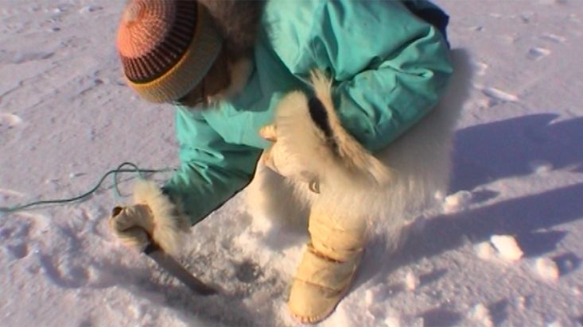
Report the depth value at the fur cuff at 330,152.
I'd say 229.7 centimetres.
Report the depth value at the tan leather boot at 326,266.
I'd say 254.9 centimetres.
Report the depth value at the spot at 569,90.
I'd say 331.7 centimetres.
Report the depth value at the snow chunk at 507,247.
I'd say 257.2 centimetres.
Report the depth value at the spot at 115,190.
I'd say 286.0 centimetres.
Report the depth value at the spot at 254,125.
I'd say 250.8 centimetres.
